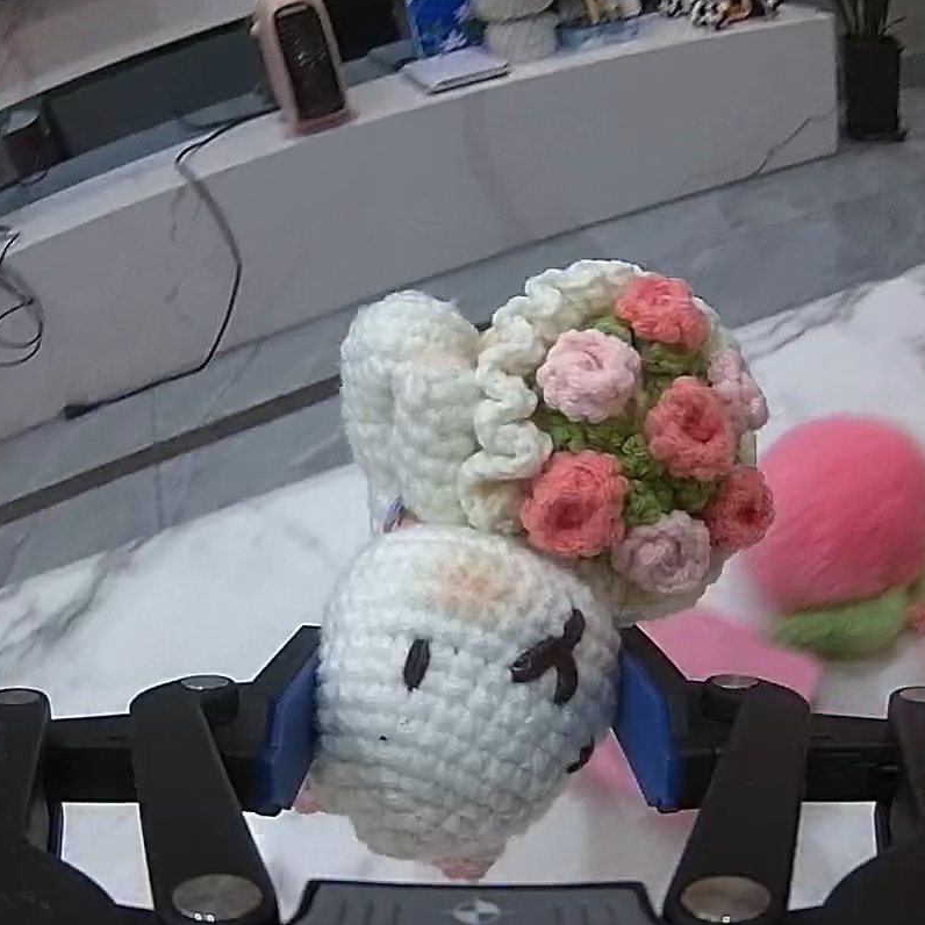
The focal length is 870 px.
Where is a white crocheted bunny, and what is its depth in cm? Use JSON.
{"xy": [466, 688], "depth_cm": 11.8}
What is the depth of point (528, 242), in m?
1.508
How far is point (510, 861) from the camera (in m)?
0.271
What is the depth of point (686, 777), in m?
0.100
